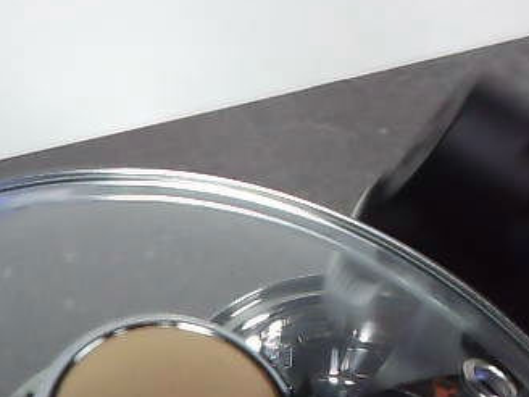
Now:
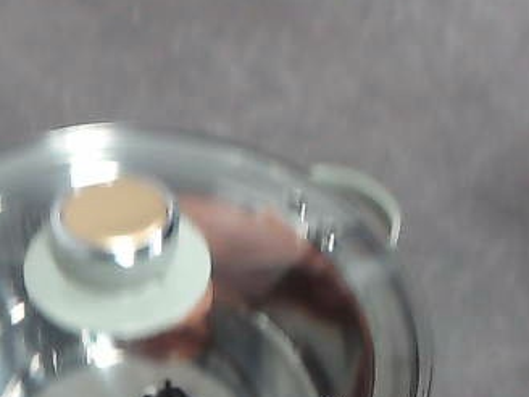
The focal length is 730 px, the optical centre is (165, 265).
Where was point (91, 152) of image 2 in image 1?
hidden
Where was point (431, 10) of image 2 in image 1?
out of view
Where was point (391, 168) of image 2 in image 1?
out of view
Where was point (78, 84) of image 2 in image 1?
[328, 198]
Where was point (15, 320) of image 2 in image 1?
out of view
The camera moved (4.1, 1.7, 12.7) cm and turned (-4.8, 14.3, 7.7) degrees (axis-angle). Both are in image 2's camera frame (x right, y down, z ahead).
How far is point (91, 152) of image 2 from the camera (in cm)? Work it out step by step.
Same point in image 1: hidden, so can't triangulate
Depth by eye ≈ 37.6 cm
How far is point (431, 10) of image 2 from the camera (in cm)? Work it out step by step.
Same point in image 1: out of view, so can't triangulate
Depth by eye ≈ 74.1 cm
